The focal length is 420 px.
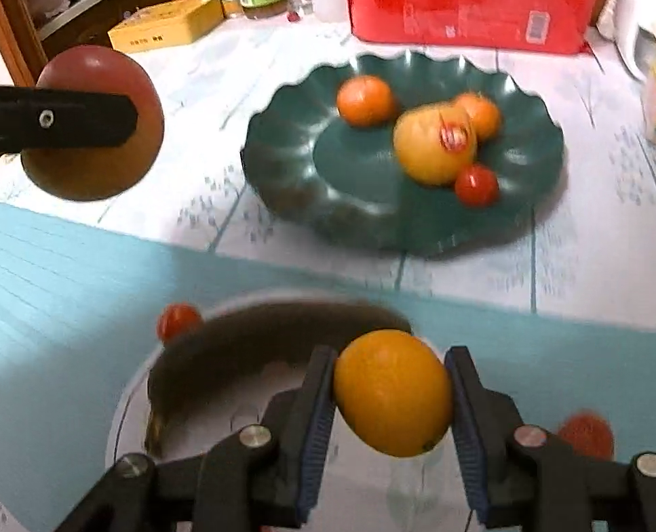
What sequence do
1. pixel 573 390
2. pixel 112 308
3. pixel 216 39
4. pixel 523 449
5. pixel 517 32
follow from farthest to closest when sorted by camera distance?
1. pixel 216 39
2. pixel 517 32
3. pixel 112 308
4. pixel 573 390
5. pixel 523 449

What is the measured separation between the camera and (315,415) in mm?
87

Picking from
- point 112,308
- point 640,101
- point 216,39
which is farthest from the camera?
point 216,39

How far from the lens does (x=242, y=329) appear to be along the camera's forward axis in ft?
0.668

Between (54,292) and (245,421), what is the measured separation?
201 mm

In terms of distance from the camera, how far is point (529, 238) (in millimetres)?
246

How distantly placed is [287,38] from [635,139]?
0.436 meters

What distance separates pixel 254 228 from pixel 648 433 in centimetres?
27.8

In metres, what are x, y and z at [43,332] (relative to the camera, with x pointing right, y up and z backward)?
(-0.220, -0.052, -0.260)

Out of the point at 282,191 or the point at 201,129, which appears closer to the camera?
the point at 282,191

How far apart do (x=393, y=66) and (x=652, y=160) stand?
26.1cm

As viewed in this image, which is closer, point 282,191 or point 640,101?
point 282,191

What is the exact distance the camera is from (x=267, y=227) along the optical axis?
285mm

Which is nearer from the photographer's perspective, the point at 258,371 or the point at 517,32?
the point at 258,371

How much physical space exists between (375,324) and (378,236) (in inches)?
2.39

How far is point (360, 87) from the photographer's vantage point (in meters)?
0.307

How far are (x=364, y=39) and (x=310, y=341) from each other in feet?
1.292

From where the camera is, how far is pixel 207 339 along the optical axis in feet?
0.663

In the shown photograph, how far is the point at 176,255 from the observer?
282 mm

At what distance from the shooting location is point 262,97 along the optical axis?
0.395 metres

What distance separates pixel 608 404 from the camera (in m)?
0.174

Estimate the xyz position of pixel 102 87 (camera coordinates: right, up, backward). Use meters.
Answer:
(-0.087, 0.064, -0.128)

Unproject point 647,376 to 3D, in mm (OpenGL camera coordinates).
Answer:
(176, -66, -176)
